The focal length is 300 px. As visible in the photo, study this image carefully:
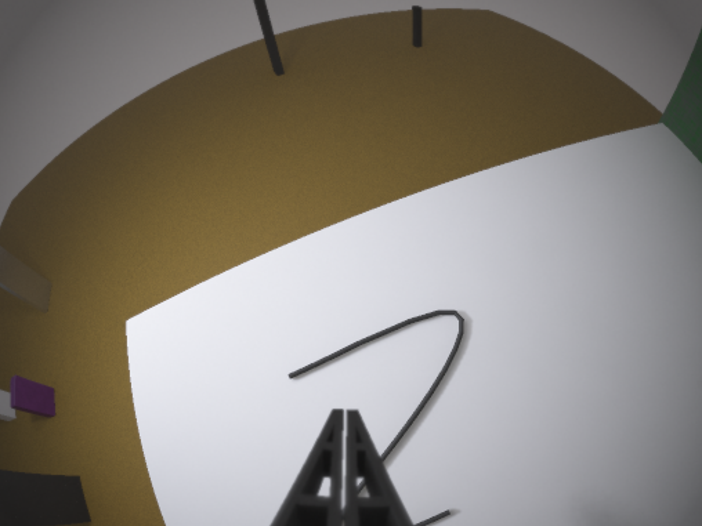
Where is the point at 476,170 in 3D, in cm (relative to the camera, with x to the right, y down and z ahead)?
(65.6, -49.5, 144.0)

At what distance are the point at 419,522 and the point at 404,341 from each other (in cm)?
15.3

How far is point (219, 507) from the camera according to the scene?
178mm

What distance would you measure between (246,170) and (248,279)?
1530 millimetres

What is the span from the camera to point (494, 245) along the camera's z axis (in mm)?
281

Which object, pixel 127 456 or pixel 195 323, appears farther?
pixel 127 456

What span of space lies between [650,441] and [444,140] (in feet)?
5.60

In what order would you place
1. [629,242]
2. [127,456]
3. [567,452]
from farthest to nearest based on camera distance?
[127,456] → [629,242] → [567,452]

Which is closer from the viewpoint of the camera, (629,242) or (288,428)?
(288,428)

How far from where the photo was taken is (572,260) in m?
0.26

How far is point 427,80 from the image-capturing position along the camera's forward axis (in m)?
2.00

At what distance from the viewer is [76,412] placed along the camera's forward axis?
95.8 centimetres

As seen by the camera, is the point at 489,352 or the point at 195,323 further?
the point at 195,323

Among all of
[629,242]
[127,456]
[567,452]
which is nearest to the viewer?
[567,452]

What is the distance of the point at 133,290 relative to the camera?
129.0 cm

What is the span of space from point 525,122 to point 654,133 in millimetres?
1524

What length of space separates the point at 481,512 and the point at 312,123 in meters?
2.00

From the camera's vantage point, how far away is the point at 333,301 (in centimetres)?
26.8

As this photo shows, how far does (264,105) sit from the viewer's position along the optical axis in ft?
6.64

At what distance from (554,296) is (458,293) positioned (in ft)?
0.34

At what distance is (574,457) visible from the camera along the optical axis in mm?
167

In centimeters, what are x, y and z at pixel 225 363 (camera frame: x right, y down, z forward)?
(-11.5, 9.1, 24.7)

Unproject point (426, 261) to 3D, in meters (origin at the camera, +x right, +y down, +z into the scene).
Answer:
(0.071, -0.002, 0.279)
